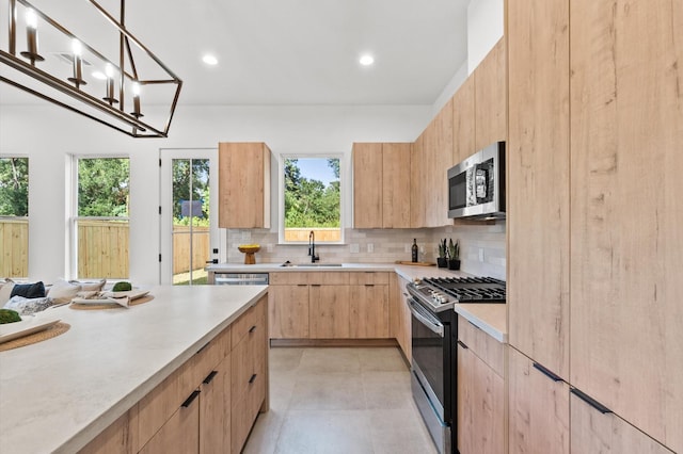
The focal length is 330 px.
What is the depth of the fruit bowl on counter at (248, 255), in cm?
409.0
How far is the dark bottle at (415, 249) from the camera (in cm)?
405.5
